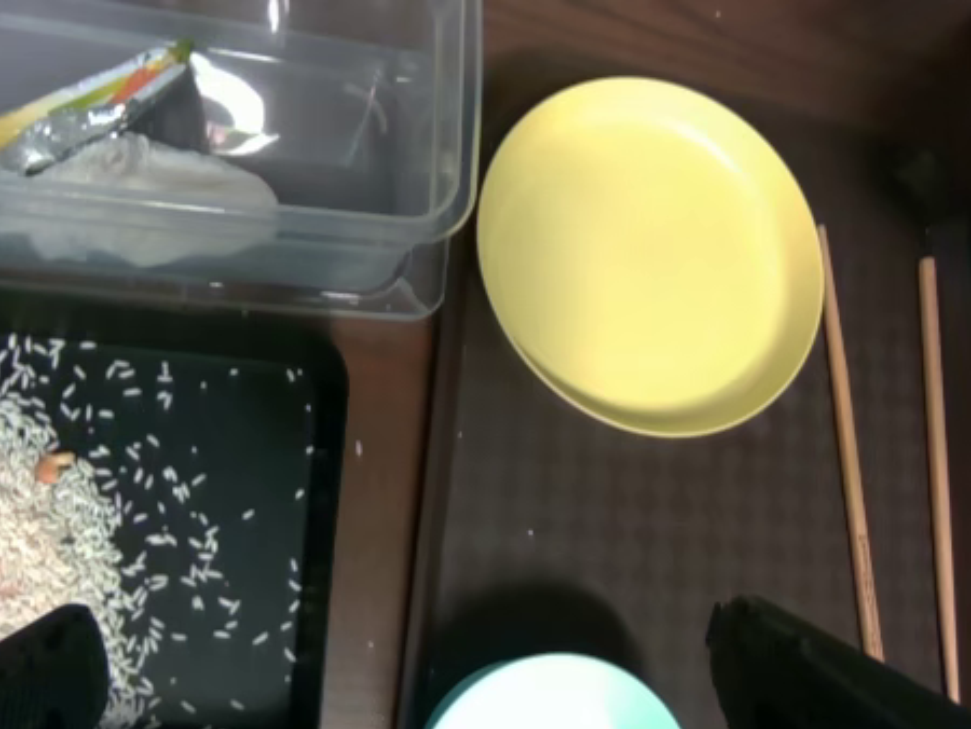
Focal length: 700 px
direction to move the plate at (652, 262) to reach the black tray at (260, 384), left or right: left
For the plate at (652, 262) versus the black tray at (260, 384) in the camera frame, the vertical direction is up.
